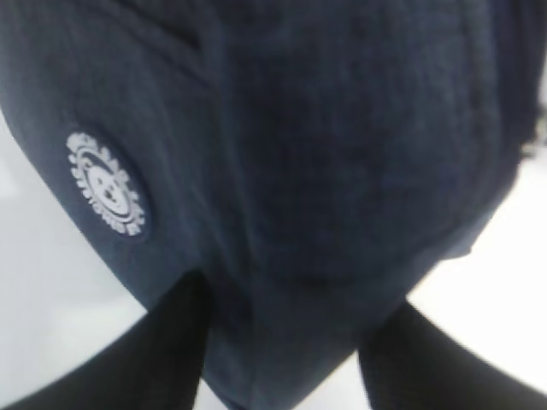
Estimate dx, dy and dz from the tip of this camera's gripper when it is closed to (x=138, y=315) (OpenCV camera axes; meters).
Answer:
(-0.075, 0.031, 0.105)

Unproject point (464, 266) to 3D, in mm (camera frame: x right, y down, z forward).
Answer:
(124, 49, 276)

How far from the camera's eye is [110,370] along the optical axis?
72 millimetres

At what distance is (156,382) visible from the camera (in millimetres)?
74

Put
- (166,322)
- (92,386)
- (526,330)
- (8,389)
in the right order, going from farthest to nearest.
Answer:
1. (526,330)
2. (8,389)
3. (166,322)
4. (92,386)

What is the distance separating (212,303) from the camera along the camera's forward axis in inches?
4.45

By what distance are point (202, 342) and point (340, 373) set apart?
149 millimetres

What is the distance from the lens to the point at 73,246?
23.2 centimetres

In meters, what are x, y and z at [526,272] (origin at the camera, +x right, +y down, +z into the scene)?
(0.170, 0.054, 0.285)

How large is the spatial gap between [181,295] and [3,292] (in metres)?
0.167

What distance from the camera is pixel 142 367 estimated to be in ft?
0.238

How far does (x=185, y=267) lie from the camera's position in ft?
0.380

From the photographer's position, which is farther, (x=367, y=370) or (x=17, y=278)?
(x=17, y=278)

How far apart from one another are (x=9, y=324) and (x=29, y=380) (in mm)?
30

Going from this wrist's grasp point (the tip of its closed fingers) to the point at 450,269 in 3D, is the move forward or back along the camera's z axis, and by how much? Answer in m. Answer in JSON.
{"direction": "forward", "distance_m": 0.153}

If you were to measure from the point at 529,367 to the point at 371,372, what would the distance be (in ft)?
0.713

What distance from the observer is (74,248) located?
23.1 centimetres

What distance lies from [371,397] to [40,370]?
0.177m

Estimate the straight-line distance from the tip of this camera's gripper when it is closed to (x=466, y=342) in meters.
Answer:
0.187

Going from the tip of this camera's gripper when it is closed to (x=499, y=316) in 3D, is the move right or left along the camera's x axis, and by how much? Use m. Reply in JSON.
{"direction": "right", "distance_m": 0.140}

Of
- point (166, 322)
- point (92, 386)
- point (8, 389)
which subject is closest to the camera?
point (92, 386)

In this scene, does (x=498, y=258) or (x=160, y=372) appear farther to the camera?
(x=498, y=258)

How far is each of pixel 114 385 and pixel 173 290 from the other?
0.121 feet

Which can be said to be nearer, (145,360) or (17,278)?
(145,360)

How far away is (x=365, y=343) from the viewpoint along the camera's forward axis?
0.104m

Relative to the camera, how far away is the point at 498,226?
293 mm

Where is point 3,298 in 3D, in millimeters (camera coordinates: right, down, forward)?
(-137, 55, 216)
